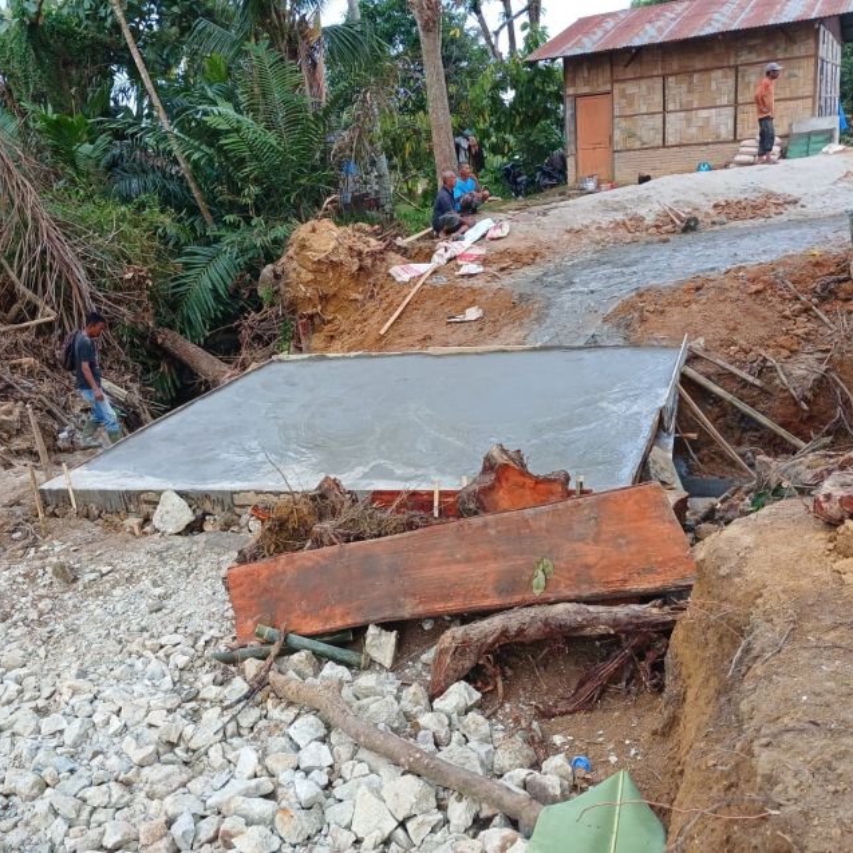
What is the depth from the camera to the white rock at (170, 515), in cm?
559.4
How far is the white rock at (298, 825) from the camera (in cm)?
300.8
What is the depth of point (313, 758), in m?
3.303
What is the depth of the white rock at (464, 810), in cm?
289.3
